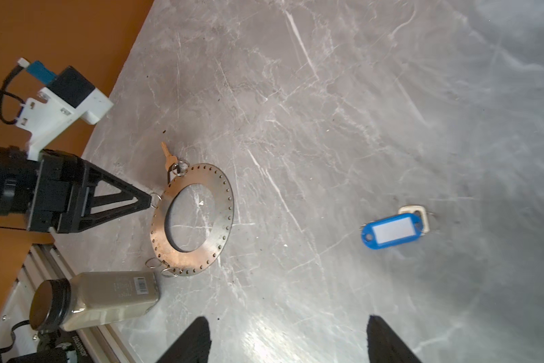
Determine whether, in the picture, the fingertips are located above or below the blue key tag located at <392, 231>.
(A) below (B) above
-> (A) below
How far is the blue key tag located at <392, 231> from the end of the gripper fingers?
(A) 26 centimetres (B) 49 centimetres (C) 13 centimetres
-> (C) 13 centimetres
